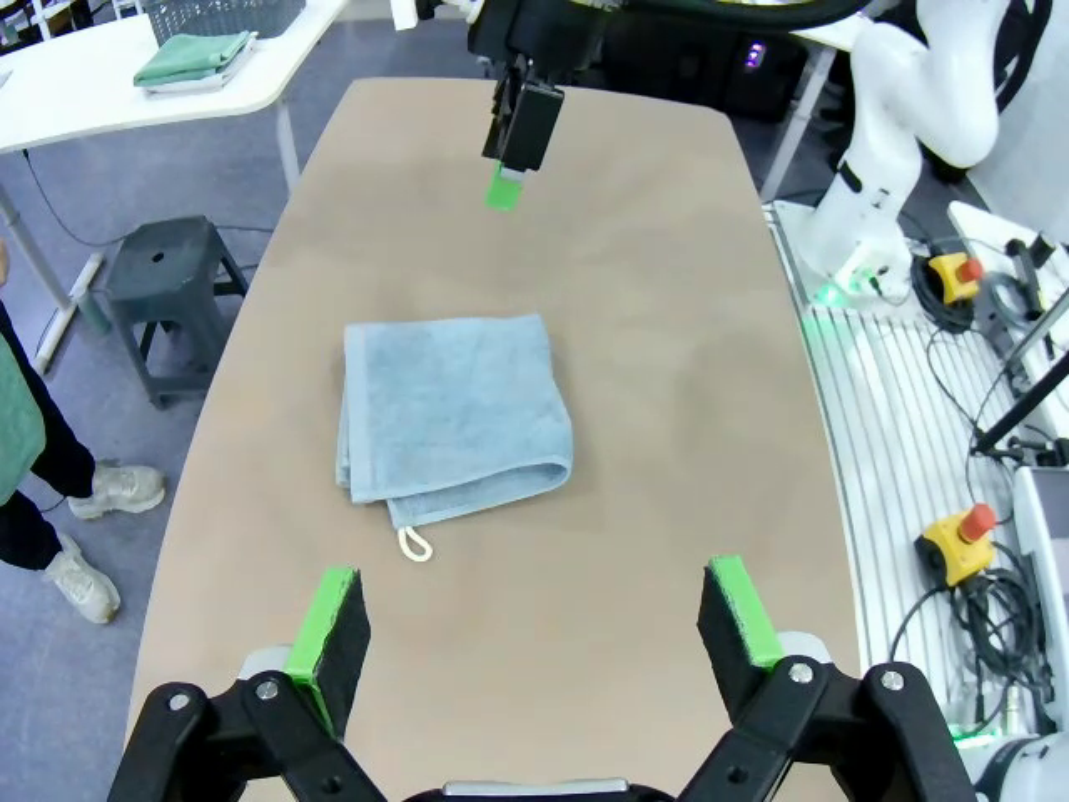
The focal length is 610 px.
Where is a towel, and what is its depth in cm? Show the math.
Pixel: (455, 426)
Edges: (338, 445), (570, 433)
Span in pixels = √((570 − 338)² + (445 − 433)²) = 232 px
Physical span ≈ 20.1 cm
Distance = focal length × physical span ÷ span in pixels = 610 × 20.1 ÷ 232 = 52.8 cm
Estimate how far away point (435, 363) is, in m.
0.553
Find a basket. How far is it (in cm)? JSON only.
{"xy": [209, 24], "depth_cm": 88.3}
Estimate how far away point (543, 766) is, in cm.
38.4
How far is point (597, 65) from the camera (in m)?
2.414
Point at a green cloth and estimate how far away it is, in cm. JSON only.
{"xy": [187, 57], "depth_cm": 79.4}
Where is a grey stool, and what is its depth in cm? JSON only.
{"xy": [161, 279], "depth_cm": 119.5}
